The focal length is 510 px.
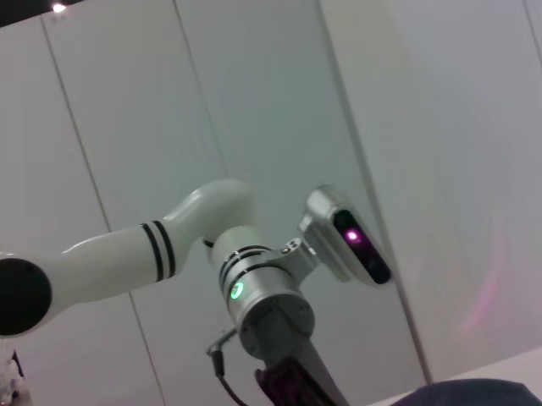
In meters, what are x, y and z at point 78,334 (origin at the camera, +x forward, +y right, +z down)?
(1.524, -0.584, 0.382)

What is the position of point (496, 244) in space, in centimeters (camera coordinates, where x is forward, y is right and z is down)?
(85.5, 36.4, 6.6)

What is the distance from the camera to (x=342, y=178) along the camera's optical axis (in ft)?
4.745

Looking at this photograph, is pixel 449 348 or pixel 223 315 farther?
pixel 223 315

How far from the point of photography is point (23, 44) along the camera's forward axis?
145.1 cm

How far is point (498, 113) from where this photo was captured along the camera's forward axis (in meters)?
0.737

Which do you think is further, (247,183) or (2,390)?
(2,390)

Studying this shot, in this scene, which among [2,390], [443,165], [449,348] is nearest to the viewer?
[443,165]

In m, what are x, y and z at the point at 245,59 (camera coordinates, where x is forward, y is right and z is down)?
(1.431, -0.087, -0.406)

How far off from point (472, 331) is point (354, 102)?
2.044ft

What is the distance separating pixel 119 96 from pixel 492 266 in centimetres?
107.2

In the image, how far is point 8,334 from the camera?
0.415 metres

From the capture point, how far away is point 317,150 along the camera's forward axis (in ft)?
4.735

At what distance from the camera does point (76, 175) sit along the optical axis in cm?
147.9

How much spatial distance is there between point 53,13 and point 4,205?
1.834ft

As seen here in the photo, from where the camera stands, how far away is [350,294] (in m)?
1.484

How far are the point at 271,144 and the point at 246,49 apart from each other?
0.269m

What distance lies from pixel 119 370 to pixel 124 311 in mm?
180

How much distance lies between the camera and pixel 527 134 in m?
0.689

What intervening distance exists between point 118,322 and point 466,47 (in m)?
1.209

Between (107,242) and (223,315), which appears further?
(223,315)

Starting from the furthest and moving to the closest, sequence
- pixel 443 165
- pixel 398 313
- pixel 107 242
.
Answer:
pixel 398 313
pixel 443 165
pixel 107 242

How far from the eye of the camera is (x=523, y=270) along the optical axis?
80.1 centimetres
